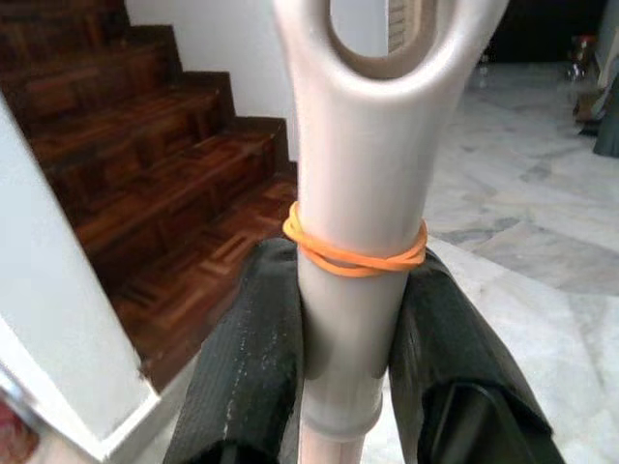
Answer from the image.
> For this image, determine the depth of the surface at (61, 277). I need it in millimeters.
Estimated at 651 mm.
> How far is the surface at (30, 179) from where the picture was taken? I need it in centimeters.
Around 57.3 cm.
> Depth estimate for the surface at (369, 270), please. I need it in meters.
Its depth is about 0.064 m.
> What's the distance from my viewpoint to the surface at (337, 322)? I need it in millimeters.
Roughly 72 mm.
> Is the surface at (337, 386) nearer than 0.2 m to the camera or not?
Yep.
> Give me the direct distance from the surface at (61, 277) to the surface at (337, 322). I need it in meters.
0.718 m or so.
